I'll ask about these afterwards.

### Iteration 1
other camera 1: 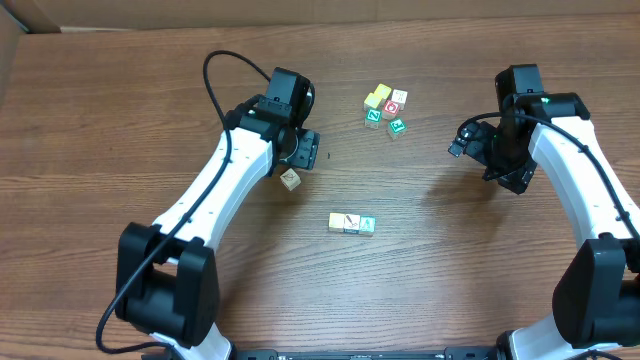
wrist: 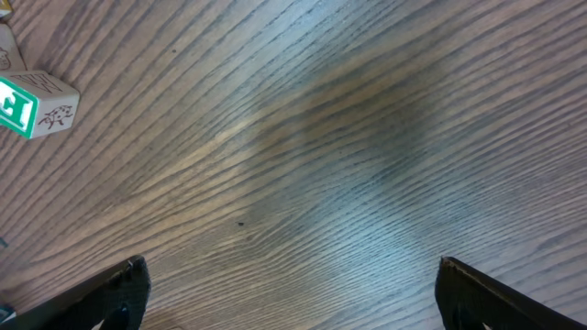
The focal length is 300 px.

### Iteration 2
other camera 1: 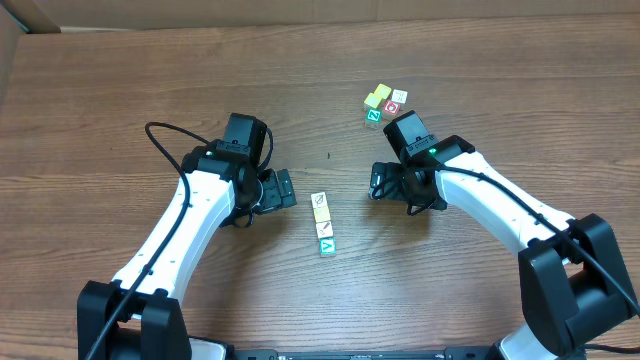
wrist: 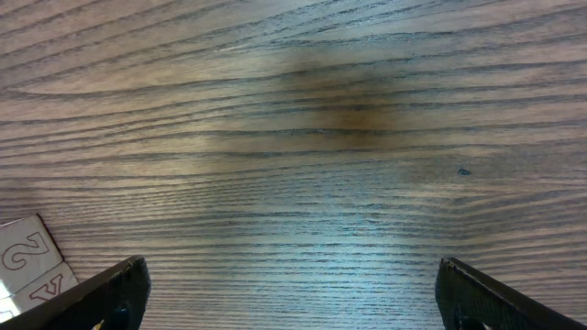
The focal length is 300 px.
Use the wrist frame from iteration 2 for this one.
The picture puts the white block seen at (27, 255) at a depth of 0.15 meters.
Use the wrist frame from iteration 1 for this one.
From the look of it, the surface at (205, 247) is 0.23 meters from the camera.
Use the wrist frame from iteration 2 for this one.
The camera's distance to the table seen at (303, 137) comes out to 0.13 meters.
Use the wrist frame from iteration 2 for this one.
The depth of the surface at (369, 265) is 0.14 meters.
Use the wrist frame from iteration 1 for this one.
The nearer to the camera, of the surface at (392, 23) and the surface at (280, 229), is the surface at (392, 23).
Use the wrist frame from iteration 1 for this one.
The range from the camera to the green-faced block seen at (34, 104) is 0.17 meters.
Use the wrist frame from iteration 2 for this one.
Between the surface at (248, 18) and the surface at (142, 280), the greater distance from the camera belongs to the surface at (248, 18).
